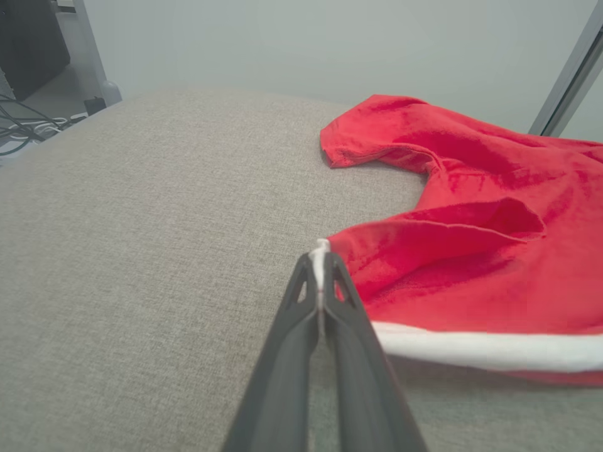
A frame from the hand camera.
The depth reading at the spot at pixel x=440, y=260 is 16.0 cm.
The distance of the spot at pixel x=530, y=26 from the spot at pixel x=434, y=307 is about 64.0 cm.
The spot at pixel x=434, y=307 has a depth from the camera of 14.8 cm.
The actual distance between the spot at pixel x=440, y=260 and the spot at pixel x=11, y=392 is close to 21.2 cm.
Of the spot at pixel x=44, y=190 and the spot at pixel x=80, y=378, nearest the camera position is the spot at pixel x=80, y=378.
